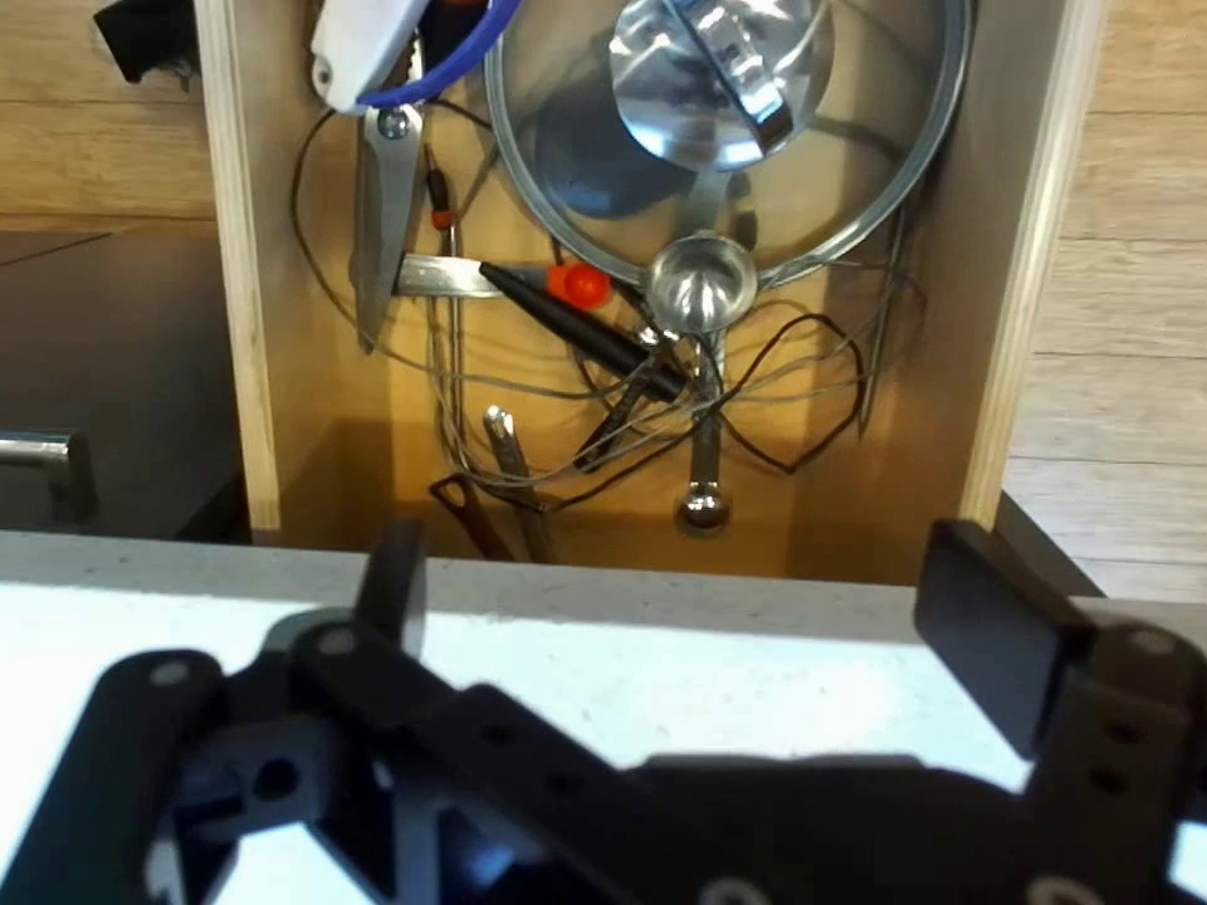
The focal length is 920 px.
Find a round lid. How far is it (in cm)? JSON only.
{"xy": [734, 117], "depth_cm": 32.7}
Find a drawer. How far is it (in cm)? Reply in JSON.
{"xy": [337, 435], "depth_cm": 40.9}
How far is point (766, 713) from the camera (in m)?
0.278
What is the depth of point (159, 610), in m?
0.285
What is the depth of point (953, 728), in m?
0.273
